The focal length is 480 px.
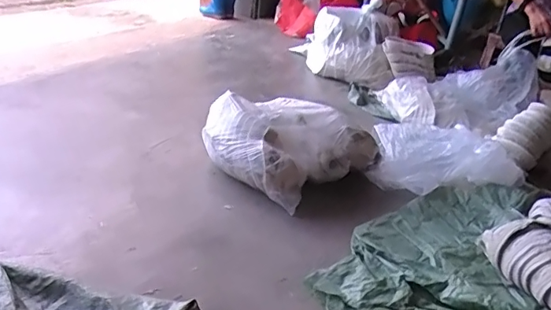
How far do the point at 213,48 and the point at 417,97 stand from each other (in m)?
1.315

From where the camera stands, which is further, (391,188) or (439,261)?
(391,188)

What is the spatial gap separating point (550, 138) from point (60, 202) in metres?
1.603

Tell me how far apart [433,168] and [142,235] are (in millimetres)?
916

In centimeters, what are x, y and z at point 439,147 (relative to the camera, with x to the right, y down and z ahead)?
(52.7, -2.4, 154.7)

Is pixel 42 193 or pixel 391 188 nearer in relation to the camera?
pixel 42 193

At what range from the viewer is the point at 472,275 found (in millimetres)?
1184

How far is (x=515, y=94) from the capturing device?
2.035 metres

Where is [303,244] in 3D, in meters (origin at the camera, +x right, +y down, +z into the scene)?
(0.072, 0.231, 1.247)

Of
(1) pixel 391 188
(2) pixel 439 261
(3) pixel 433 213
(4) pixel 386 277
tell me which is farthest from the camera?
(1) pixel 391 188

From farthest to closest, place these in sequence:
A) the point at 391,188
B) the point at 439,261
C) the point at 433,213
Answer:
the point at 391,188, the point at 433,213, the point at 439,261

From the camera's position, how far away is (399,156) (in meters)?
1.523

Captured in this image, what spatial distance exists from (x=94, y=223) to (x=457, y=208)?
102.0 cm

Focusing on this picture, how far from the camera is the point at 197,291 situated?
1.079 meters

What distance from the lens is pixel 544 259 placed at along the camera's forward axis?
3.619ft

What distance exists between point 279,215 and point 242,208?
11.0cm

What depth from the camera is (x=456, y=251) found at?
126.2cm

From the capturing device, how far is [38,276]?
0.996 meters

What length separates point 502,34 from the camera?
2209 mm

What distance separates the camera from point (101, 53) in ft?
7.740

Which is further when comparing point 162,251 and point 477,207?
point 477,207

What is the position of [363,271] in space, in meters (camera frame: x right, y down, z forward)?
(0.204, 0.272, 1.119)

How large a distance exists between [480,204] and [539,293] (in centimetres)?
39.3
